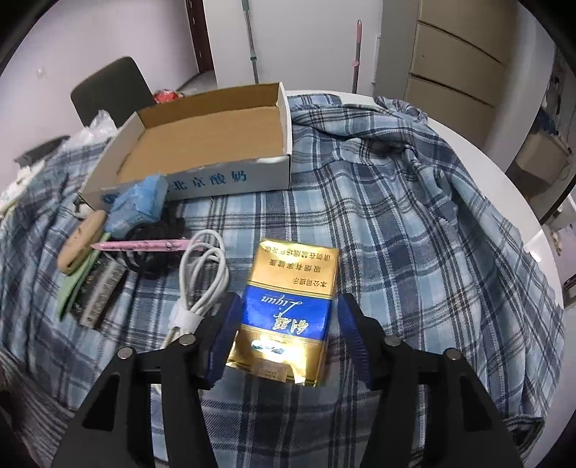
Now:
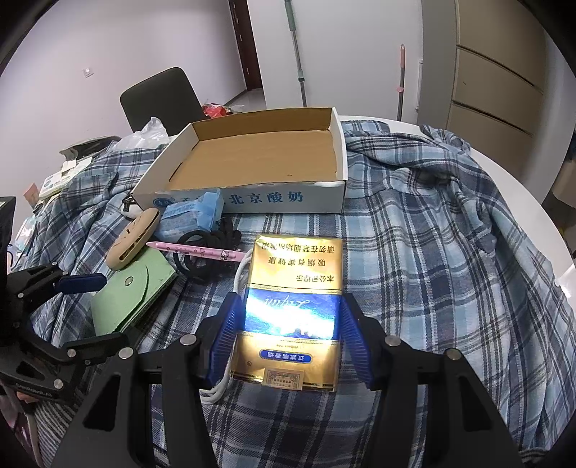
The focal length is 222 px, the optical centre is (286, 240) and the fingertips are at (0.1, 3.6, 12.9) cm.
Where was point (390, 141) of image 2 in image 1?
[340, 112]
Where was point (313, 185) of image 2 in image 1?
[256, 163]
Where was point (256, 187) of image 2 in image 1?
[198, 170]
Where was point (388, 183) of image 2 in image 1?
[338, 154]
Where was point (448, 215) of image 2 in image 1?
[404, 184]
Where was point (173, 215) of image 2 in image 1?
[119, 209]
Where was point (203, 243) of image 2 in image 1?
[148, 236]
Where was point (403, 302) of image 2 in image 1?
[360, 277]
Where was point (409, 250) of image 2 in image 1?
[364, 221]
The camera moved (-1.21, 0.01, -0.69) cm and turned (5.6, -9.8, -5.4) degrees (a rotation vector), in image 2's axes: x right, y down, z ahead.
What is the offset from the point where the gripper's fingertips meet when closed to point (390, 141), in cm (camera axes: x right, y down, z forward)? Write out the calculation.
In image 1: (340, 112)
Lens distortion: too large to triangulate
Depth ≈ 23.9 cm
Right of the camera ≈ 13.2 cm
Down from the camera ≈ -12.6 cm
Offset = (right, down, depth) − fingertips = (13.2, -12.6, 23.9) − (0.1, 3.6, 12.9) = (13.1, -16.2, 11.0) cm
Between the fingers? no
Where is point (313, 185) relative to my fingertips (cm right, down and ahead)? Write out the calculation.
In image 1: (256, 163)
Lens distortion: too large to triangulate
Depth ≈ 17.9 cm
Right of the camera = (x − centre x) × depth / focal length = (313 − 286) × 17.9 / 222 = 2.2 cm
Down from the camera = (y − centre y) × depth / focal length = (185 − 240) × 17.9 / 222 = -4.4 cm
Offset = (right, down, depth) − fingertips = (2.2, -4.4, 17.9) − (0.1, 3.6, 12.9) = (2.1, -8.0, 5.0) cm
Between the fingers? no
